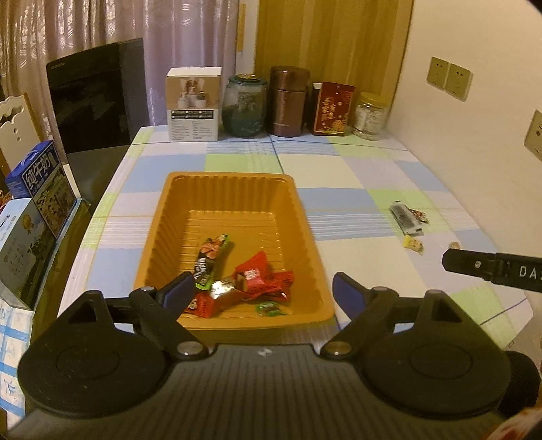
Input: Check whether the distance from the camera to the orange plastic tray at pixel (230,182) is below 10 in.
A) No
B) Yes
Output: A) No
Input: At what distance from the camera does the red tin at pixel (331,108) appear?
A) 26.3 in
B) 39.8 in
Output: A) 26.3 in
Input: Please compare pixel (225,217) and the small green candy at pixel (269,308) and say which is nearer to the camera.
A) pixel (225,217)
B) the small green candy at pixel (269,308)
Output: B) the small green candy at pixel (269,308)
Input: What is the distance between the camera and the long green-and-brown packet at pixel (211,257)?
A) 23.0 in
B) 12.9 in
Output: B) 12.9 in
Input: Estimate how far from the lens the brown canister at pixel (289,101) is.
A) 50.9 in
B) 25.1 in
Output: B) 25.1 in
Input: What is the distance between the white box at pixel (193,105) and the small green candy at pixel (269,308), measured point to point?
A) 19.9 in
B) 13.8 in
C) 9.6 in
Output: A) 19.9 in
